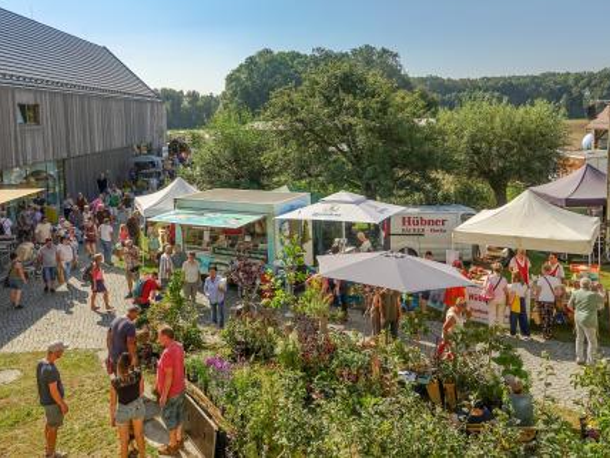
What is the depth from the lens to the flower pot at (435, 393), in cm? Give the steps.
Opposite edges: (434, 377), (437, 404)
True size across the line of sight ≈ 36.6 cm
Size in the image = √((437 - 434)² + (404 - 377)²) = 27 px
Focal length ≈ 630 px
Distance from the camera = focal length × true size / size in the image = 630 × 36.6 / 27 = 854.0 cm
